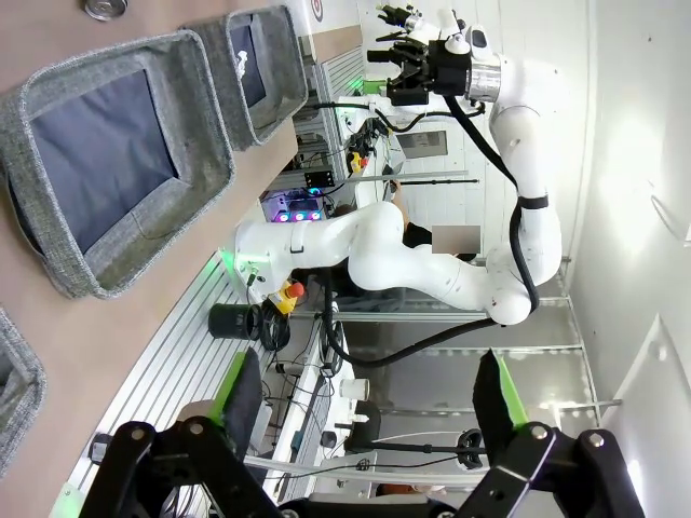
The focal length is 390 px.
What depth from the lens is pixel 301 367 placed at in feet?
3.781

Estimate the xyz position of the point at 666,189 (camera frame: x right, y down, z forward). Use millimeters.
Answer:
(1894, -443, 1760)

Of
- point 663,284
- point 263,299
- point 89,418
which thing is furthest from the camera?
point 663,284

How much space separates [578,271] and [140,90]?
389.4 centimetres

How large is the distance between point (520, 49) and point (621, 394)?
2.788m

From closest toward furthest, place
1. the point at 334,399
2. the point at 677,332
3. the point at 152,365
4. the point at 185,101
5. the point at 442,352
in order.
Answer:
the point at 185,101 → the point at 152,365 → the point at 334,399 → the point at 677,332 → the point at 442,352

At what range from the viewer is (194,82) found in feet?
1.484

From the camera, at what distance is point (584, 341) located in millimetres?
3176

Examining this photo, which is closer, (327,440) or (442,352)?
(327,440)

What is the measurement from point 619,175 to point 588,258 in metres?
0.953

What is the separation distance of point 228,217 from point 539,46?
118.46 inches

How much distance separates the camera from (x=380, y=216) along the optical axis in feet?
2.847

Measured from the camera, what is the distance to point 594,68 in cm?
247.8

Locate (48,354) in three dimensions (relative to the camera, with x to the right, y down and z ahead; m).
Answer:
(-0.302, 0.091, 0.304)

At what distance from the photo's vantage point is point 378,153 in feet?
7.427

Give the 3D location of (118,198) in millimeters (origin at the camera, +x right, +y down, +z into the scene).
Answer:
(-272, -77, 403)

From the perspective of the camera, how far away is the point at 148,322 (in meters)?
0.462

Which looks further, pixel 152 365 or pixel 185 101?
pixel 152 365

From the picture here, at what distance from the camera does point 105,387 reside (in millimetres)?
378

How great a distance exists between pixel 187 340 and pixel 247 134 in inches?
17.52

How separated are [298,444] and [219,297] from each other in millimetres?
495

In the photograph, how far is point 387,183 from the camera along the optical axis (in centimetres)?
253.4
